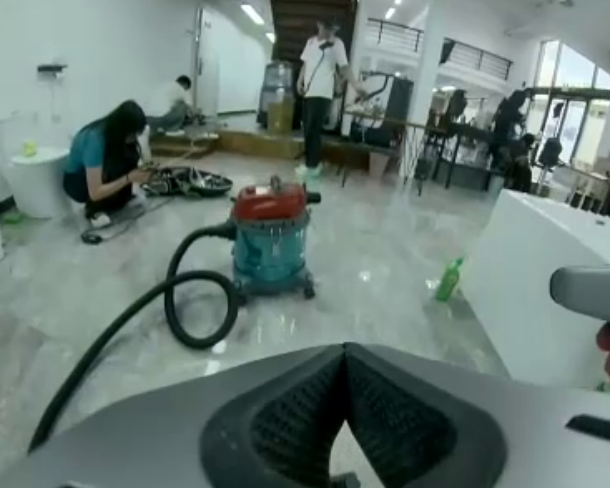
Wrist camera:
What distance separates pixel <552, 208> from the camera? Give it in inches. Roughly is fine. Roughly 28 in.
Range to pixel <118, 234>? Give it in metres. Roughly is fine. 1.33 m or so.
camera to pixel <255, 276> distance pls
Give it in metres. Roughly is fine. 0.99 m or so.
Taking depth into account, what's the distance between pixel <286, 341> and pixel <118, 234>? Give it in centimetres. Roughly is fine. I get 118 cm.
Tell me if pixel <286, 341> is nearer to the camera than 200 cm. yes
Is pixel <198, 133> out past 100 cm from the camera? yes
